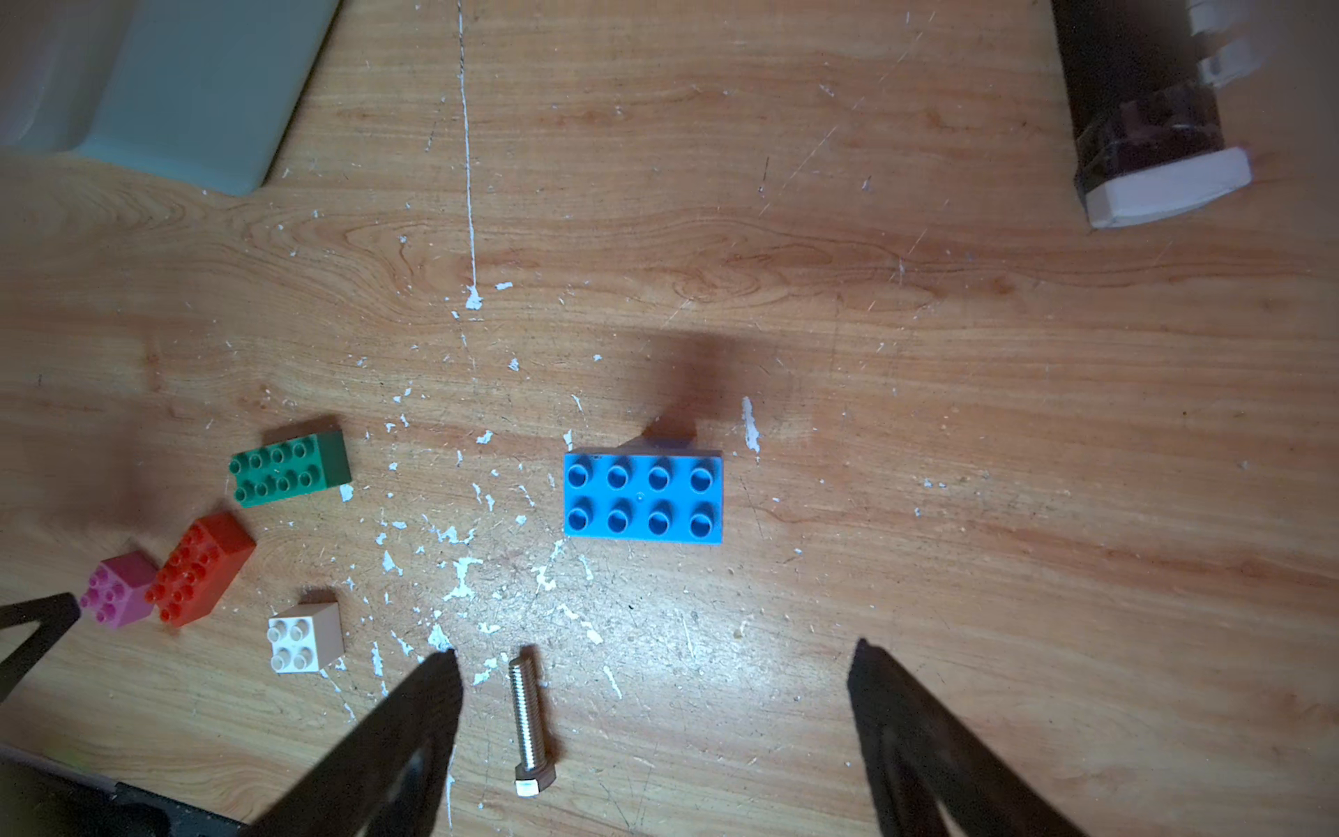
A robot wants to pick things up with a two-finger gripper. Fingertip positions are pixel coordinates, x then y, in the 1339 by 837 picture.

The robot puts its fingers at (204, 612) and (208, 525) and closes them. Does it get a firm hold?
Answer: No

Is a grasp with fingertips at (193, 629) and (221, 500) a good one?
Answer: Yes

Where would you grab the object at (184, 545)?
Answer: [[177, 534], [235, 605]]

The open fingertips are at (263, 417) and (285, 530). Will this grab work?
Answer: Yes

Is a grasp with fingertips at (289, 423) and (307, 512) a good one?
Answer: Yes

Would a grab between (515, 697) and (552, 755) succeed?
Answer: No

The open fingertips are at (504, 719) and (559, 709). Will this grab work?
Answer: Yes

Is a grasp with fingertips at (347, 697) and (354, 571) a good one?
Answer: No

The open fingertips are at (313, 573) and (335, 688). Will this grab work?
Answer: Yes

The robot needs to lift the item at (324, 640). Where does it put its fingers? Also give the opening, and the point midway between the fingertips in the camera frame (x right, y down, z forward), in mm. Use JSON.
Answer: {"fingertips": [[308, 568], [314, 693]], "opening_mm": 76, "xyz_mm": [-219, 133, 298]}

